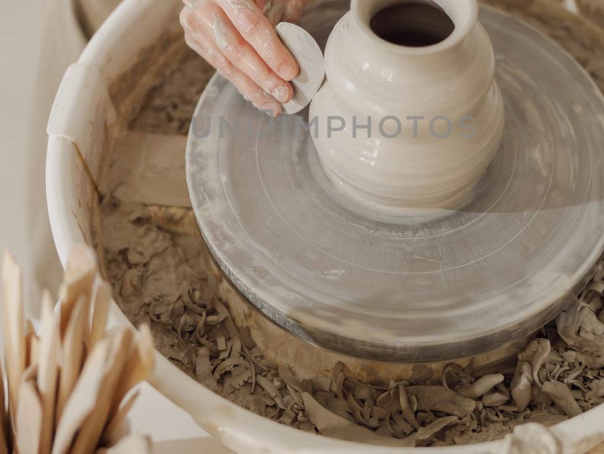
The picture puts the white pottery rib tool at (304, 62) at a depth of 69.5cm.
